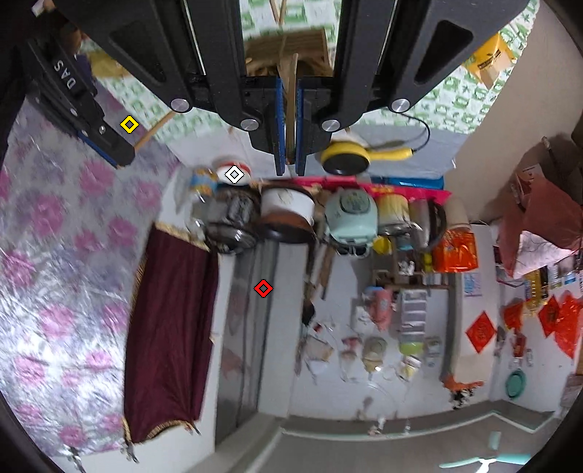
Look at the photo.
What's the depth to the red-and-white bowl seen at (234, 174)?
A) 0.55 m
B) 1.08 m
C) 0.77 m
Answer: C
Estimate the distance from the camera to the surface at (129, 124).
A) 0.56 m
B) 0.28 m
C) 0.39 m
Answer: A
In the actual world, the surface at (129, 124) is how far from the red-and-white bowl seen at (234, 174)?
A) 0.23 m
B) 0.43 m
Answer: B
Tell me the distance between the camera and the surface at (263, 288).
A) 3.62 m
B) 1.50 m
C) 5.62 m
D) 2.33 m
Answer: D
